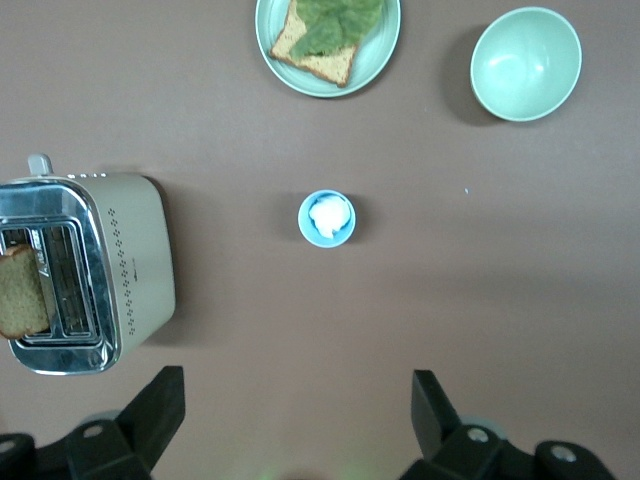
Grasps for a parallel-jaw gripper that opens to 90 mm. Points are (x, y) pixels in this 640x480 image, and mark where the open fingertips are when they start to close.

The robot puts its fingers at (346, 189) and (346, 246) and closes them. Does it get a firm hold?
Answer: Yes

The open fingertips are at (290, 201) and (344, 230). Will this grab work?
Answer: No

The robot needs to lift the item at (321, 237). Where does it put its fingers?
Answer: [[295, 217], [350, 240]]

